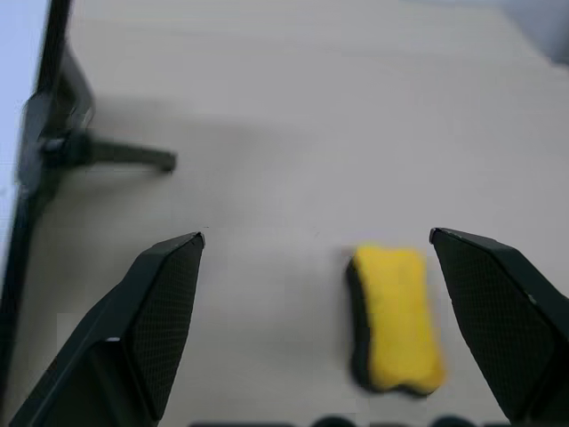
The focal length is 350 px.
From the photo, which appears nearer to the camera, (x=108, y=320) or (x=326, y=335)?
(x=108, y=320)

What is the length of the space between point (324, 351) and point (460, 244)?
103 mm

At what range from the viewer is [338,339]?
174 mm

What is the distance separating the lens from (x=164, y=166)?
22.7 centimetres

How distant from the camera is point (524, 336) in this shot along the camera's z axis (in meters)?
0.065

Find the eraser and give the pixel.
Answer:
(395, 319)

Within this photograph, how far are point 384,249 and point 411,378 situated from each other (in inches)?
2.58

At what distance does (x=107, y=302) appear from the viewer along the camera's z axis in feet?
0.216

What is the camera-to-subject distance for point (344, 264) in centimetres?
20.1

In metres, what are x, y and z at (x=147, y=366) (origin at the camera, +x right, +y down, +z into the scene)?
(-0.024, 0.028, 0.064)

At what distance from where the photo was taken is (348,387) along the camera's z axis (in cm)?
16.1

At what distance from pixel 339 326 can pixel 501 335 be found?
0.113 metres

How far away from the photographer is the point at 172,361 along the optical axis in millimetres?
76

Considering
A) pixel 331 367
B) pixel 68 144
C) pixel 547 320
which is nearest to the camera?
pixel 547 320

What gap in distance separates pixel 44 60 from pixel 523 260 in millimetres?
163

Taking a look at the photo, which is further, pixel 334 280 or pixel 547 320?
pixel 334 280

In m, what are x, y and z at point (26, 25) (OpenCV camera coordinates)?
(-0.094, -0.069, 0.128)

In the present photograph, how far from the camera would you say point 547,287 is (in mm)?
66
